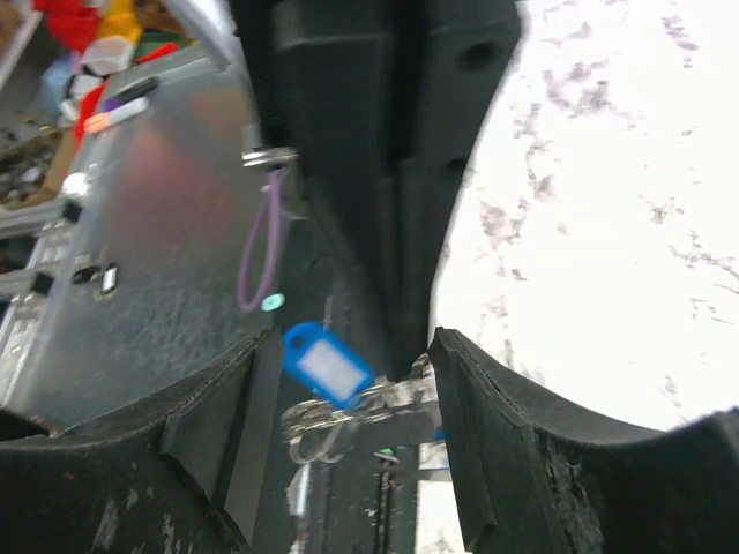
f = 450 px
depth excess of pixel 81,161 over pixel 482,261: 35 cm.
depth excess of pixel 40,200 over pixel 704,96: 137 cm.
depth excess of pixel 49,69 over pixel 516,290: 166 cm.
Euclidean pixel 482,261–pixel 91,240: 55 cm.
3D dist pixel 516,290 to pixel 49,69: 249 cm.
